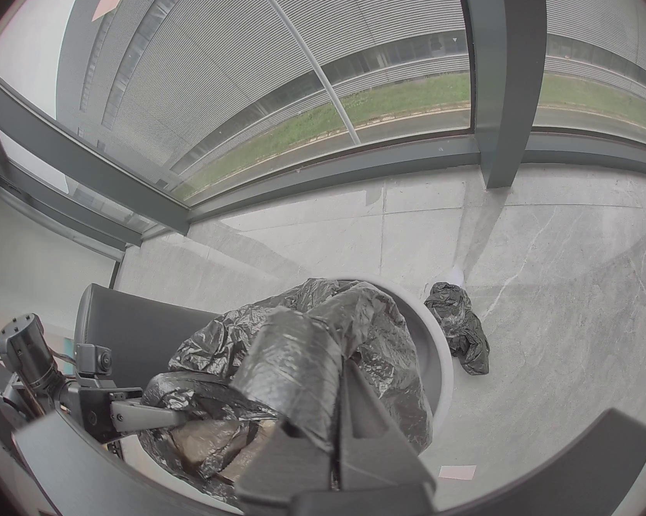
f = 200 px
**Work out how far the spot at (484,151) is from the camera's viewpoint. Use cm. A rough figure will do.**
34 centimeters.

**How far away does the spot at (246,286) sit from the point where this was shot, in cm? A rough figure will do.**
66 centimeters.

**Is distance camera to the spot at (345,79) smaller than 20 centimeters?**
No.

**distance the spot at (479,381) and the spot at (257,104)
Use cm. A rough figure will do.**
81 centimeters.

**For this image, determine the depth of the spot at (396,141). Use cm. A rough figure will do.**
49 centimeters.

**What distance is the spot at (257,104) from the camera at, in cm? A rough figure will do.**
44 centimeters.

